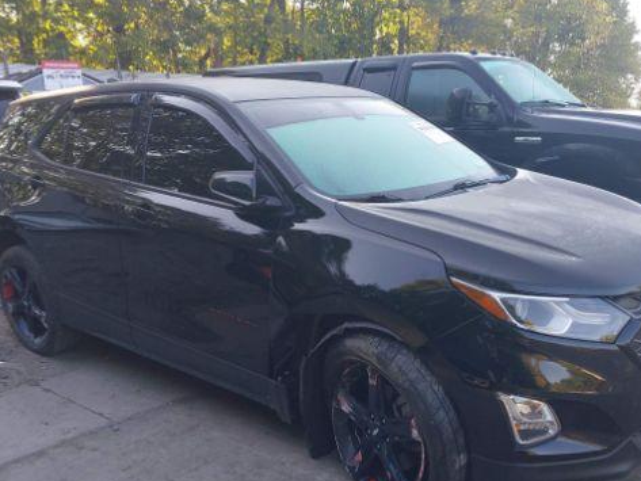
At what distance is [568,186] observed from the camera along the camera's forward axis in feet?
13.3

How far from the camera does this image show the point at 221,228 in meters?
3.65

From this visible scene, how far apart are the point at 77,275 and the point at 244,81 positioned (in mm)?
1541

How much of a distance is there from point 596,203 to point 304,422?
1.80m

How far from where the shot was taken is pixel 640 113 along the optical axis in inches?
274

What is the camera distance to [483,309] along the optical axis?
2.74m

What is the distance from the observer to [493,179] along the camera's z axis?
4.07m

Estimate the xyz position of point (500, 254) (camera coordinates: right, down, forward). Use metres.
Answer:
(0.69, 0.05, 2.85)

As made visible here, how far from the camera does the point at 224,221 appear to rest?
3.65 metres

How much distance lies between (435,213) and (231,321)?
44.8 inches

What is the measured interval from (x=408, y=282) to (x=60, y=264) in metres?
2.66

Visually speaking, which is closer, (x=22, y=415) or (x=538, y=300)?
(x=538, y=300)

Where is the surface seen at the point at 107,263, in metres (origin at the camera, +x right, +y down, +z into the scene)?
(-1.21, 0.13, 4.35)

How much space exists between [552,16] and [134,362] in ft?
126

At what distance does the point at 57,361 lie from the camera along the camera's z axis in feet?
16.7

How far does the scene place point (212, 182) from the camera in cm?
355

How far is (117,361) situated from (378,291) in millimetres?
2701

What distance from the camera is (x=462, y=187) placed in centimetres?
382

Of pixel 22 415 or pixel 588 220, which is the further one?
pixel 22 415

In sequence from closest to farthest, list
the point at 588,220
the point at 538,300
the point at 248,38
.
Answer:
the point at 538,300
the point at 588,220
the point at 248,38

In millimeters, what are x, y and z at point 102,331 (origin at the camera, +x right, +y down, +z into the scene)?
(-1299, 542, 4555)

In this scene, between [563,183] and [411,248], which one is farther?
[563,183]

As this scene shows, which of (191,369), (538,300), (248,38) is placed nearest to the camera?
(538,300)
